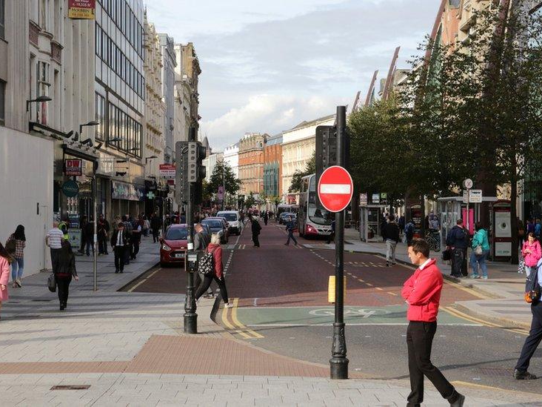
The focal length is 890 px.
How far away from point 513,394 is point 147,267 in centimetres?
2320

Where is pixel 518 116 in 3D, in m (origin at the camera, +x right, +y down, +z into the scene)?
(8.97, -3.14, 32.38)

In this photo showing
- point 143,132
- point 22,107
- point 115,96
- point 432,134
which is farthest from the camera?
point 143,132

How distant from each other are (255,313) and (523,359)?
8.18 meters

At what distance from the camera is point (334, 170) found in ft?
35.0

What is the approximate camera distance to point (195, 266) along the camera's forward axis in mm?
15239

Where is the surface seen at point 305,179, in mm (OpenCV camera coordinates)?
(2416, -1717, 62417)

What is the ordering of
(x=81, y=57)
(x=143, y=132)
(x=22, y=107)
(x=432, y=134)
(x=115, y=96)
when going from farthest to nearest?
(x=143, y=132), (x=115, y=96), (x=81, y=57), (x=432, y=134), (x=22, y=107)

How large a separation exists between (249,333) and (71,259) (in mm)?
5018

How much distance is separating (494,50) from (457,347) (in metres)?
22.4

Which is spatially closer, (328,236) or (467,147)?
(467,147)

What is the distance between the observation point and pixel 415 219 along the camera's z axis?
209 feet

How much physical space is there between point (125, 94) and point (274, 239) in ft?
45.0

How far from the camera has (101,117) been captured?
48546 millimetres

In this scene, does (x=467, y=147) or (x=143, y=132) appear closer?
(x=467, y=147)

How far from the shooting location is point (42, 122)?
34.7 meters

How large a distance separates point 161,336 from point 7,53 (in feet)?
57.4

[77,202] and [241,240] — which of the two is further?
[241,240]

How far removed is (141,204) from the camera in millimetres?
70030

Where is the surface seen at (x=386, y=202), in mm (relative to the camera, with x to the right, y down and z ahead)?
(9346, -60, 72301)

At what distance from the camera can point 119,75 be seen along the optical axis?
5557 centimetres

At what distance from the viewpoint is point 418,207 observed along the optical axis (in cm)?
6828

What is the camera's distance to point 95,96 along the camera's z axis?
46702mm
